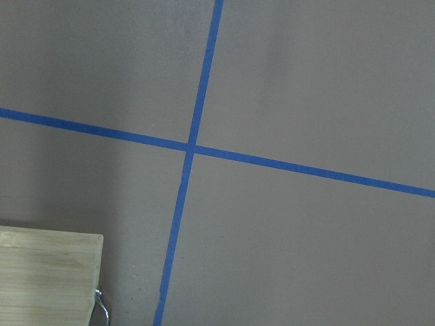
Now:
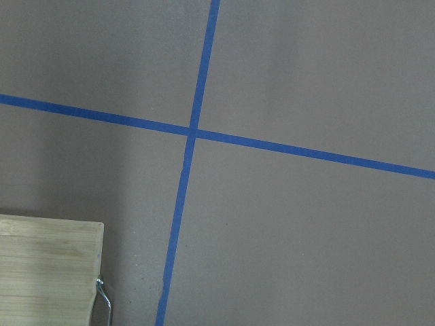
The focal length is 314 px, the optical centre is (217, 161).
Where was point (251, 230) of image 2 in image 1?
[246, 243]
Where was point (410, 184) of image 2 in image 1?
[398, 200]
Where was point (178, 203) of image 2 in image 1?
[175, 216]
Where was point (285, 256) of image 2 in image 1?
[278, 268]
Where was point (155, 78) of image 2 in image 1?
[155, 95]
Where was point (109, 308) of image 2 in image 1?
[107, 318]
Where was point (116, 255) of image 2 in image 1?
[114, 266]
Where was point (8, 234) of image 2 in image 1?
[9, 246]
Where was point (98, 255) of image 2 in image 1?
[97, 267]
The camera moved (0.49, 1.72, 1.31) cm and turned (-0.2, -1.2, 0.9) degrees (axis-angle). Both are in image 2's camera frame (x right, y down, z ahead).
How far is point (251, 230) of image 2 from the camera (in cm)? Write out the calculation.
In image 1: (246, 243)
Lens distortion: small
With the camera's turn undone = (246, 243) rotated by (0.2, 1.2, -0.9) degrees = (254, 241)
Shift in y = 241 - 230 = 11 px
Pixels from centre = 241 - 161 = 80 px
Depth = (focal length * move down - pixels from centre * move ahead) / shift = (314 * 1.72 - 80 * 1.31) / 11 = (540.08 - 104.8) / 11 = 435.28 / 11 = 39.6 cm
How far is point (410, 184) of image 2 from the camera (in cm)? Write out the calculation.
In image 1: (398, 200)
Lens distortion: small
With the camera's turn undone = (398, 200) rotated by (0.2, 1.2, -0.9) degrees = (407, 196)
Shift in y = 196 - 184 = 12 px
Pixels from centre = 196 - 161 = 35 px
Depth = (focal length * move down - pixels from centre * move ahead) / shift = (314 * 1.72 - 35 * 1.31) / 12 = (540.08 - 45.85) / 12 = 494.23 / 12 = 41.2 cm
